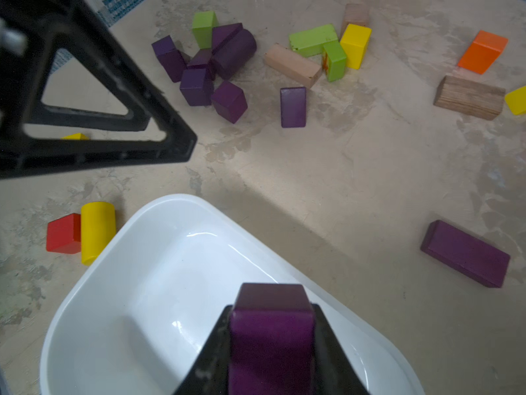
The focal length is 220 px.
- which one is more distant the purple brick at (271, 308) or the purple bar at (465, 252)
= purple bar
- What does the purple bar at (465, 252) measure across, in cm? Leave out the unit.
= 3
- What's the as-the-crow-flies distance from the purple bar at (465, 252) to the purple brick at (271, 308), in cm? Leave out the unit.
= 20
